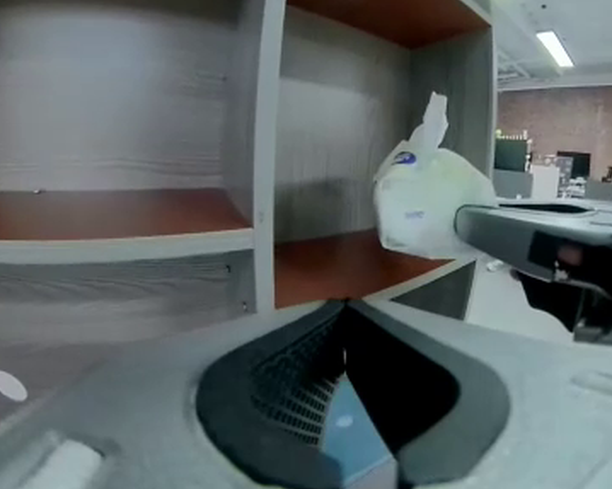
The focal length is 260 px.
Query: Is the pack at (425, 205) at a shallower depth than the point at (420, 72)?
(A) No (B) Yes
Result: (B) Yes
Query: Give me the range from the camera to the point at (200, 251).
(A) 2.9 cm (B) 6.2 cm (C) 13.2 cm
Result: (C) 13.2 cm
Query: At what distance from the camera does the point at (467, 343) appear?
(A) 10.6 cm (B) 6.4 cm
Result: (B) 6.4 cm
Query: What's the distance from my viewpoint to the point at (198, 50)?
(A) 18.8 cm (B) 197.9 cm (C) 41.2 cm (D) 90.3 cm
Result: (A) 18.8 cm
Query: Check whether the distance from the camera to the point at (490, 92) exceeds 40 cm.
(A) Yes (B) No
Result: (B) No
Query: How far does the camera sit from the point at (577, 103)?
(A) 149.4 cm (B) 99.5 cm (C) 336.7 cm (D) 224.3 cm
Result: (D) 224.3 cm
